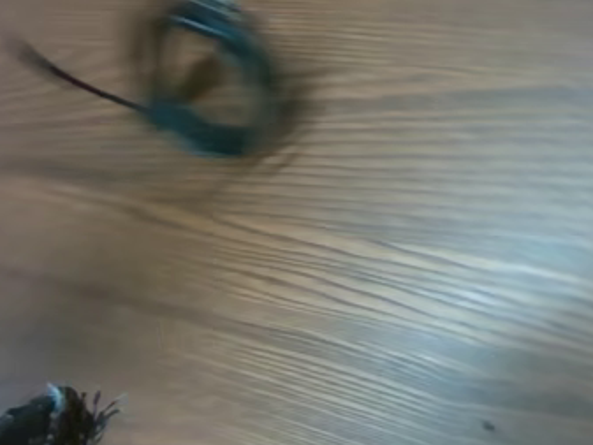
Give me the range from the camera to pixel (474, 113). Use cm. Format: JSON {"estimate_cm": 36.9}
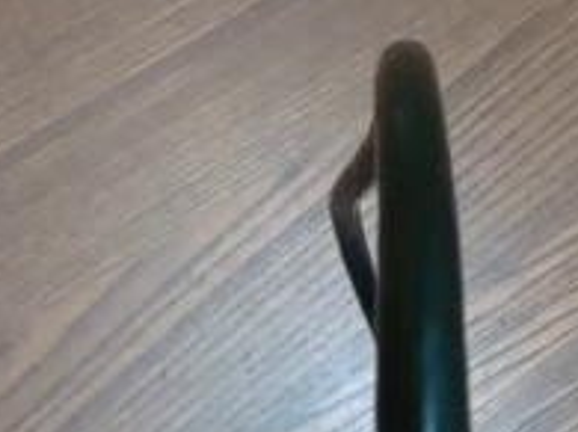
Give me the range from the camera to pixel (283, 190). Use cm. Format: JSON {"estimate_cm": 54.7}
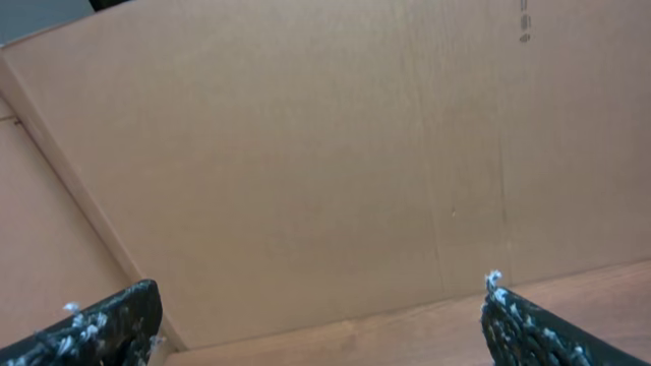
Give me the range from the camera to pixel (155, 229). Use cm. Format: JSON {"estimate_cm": 71.1}
